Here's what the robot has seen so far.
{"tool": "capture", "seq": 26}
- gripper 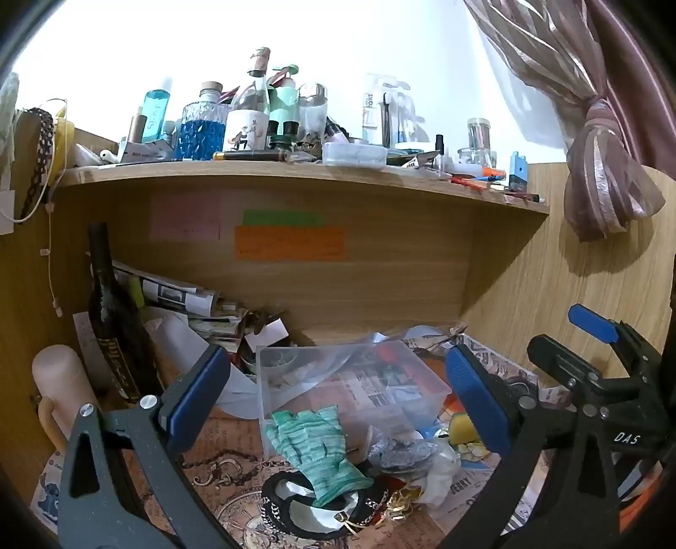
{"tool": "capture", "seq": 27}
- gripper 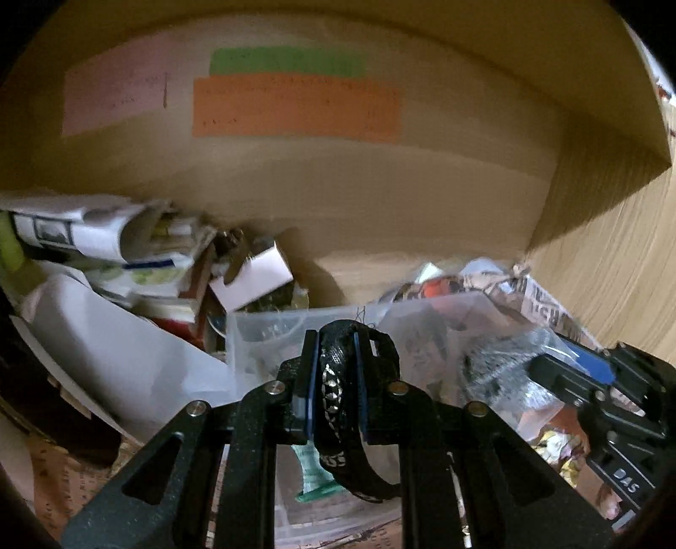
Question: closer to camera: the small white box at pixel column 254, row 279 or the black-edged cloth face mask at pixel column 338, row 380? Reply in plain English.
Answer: Closer: the black-edged cloth face mask

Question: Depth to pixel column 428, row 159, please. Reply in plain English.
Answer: About 26.6 centimeters.

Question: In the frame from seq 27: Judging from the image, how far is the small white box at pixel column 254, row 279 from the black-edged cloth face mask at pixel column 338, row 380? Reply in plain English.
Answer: Around 15.1 centimeters, point to point.

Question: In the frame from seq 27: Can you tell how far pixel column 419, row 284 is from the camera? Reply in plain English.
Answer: Close to 37.3 centimeters.

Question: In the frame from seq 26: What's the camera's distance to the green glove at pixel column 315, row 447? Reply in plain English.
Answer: 20.4 centimeters, roughly.

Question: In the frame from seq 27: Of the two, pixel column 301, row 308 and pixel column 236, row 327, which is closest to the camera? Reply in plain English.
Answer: Going with pixel column 236, row 327.

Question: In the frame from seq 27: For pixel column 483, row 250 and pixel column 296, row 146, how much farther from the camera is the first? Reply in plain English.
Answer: Just about 14.2 centimeters.

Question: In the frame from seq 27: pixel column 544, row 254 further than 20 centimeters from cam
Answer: Yep.

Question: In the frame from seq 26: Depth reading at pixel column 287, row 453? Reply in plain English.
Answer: About 19.8 centimeters.

